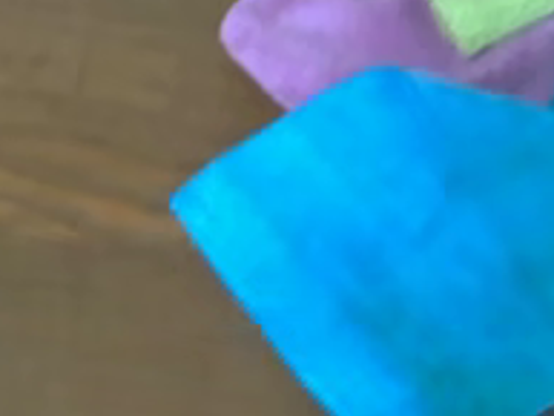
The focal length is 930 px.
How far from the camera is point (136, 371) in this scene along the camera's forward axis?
1.310 ft

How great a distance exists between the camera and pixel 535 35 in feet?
1.608

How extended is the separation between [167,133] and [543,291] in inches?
7.58

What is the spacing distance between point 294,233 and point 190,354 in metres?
0.074

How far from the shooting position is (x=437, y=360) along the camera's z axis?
0.408 metres

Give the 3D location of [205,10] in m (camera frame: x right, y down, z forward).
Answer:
(-0.038, -0.103, 0.501)

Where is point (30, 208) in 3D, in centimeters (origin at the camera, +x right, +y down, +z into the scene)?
(-11.4, 0.0, 43.0)

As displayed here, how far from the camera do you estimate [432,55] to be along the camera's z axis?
1.592 feet

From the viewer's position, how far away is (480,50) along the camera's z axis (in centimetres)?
48.8

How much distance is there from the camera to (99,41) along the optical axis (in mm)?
481

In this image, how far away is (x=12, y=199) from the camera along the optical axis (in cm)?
43.0

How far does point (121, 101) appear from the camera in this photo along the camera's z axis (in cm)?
46.6

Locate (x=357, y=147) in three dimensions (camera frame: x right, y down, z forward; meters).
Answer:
(0.038, -0.028, 0.448)

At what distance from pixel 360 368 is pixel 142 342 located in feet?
0.316

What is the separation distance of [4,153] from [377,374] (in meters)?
0.202

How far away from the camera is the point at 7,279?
41.1cm
